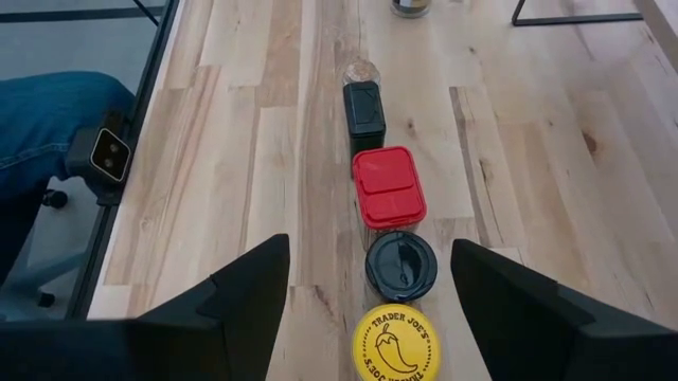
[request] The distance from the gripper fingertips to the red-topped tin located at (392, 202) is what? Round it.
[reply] approximately 15 centimetres
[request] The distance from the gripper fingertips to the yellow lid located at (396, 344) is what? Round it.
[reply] approximately 10 centimetres
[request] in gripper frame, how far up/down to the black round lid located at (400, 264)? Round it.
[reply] 6 centimetres down
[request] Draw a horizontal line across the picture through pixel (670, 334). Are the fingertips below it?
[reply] no
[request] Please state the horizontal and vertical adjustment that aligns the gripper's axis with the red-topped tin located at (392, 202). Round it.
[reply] 3 centimetres right, 4 centimetres down
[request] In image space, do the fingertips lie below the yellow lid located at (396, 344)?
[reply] no
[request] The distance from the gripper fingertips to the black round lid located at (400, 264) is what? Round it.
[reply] approximately 11 centimetres
